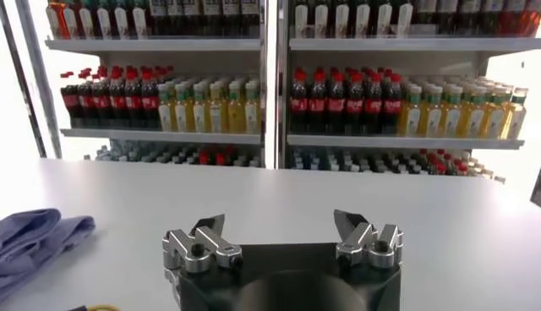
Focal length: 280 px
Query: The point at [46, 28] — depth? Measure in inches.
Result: Maybe 68.3 inches.
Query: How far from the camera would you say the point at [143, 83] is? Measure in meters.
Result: About 1.120 meters from the camera.
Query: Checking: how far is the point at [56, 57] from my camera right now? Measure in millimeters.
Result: Depth: 1780 millimeters.
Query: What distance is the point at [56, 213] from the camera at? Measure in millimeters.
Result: 354 millimeters from the camera.
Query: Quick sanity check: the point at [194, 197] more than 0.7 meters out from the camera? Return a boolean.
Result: False
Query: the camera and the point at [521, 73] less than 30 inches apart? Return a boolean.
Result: False
